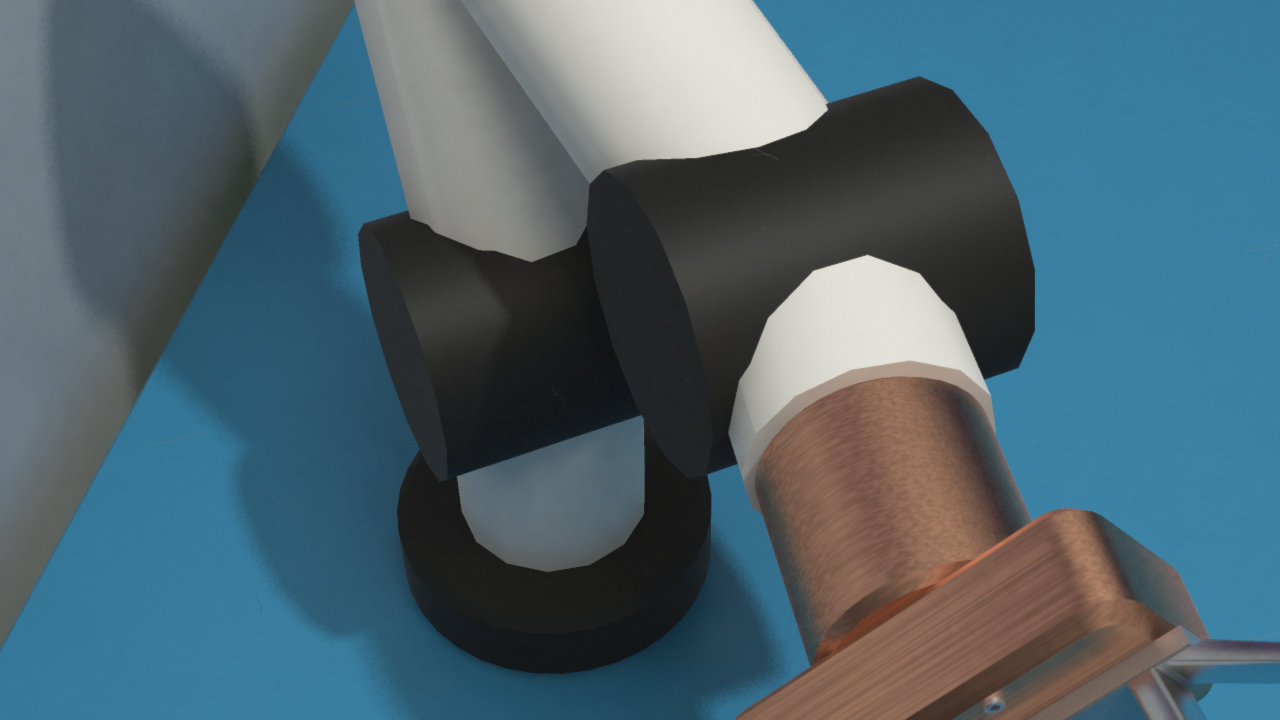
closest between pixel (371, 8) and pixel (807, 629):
Pixel (807, 629)
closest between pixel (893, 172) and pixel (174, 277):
Pixel (893, 172)
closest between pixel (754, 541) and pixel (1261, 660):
Pixel (1261, 660)
